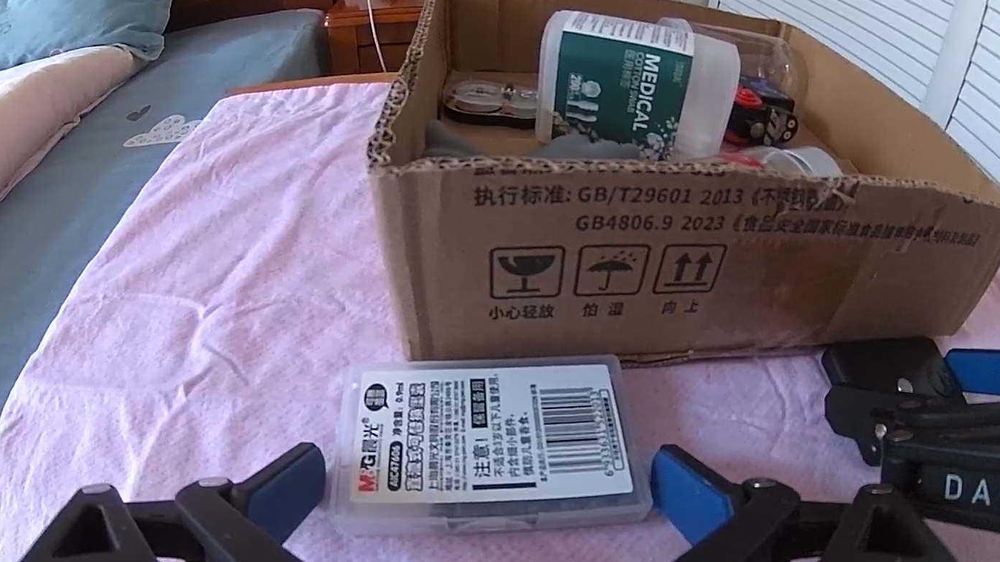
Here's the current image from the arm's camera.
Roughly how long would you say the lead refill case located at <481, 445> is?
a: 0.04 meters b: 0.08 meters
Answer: b
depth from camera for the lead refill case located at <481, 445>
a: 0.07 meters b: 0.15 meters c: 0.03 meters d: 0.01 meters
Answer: b
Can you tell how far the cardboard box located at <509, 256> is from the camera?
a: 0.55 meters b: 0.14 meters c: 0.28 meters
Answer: b
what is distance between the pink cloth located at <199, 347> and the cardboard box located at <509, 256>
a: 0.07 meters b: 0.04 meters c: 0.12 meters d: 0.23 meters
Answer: c
